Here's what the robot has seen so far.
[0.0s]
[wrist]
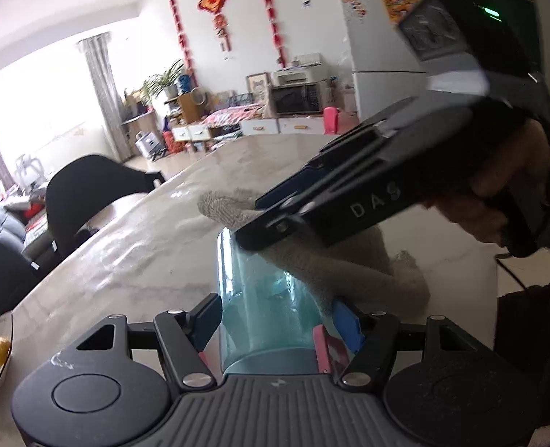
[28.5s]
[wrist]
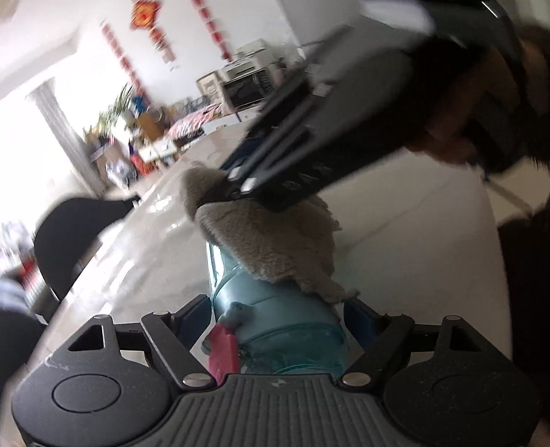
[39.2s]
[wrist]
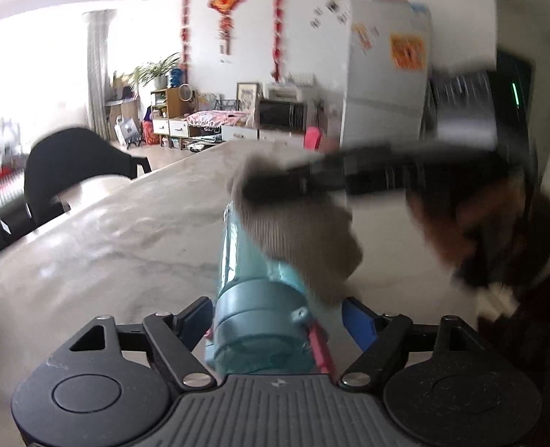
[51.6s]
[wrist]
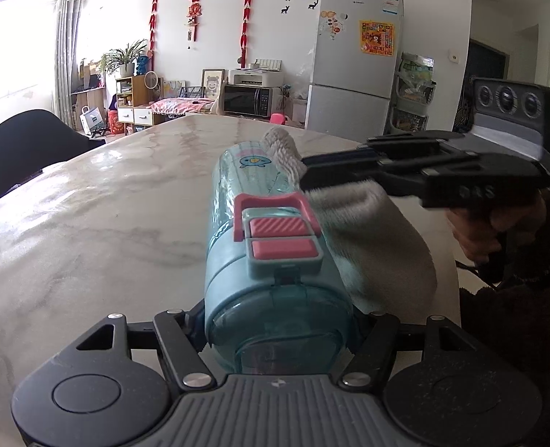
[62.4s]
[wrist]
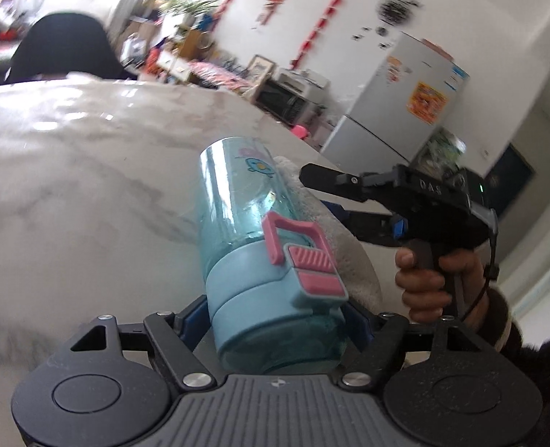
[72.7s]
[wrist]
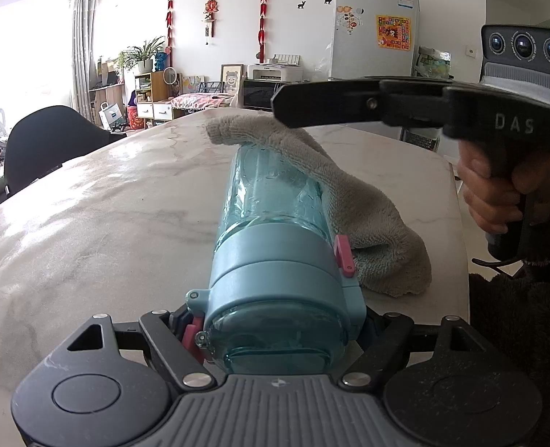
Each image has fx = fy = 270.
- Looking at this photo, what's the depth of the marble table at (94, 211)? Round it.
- 28 cm
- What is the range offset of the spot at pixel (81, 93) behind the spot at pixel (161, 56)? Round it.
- 67 cm
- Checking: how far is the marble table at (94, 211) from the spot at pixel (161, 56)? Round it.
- 347 cm
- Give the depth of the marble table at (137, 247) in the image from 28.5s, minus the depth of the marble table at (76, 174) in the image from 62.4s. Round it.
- 33 cm
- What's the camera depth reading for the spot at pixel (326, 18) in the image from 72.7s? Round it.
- 184 cm
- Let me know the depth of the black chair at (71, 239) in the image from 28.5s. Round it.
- 78 cm
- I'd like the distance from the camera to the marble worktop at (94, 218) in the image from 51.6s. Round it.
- 28 cm
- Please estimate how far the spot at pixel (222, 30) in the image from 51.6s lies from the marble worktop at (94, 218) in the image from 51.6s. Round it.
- 269 cm
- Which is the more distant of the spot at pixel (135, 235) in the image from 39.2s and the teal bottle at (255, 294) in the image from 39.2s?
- the spot at pixel (135, 235) in the image from 39.2s
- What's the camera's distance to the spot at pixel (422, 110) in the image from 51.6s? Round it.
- 146 cm
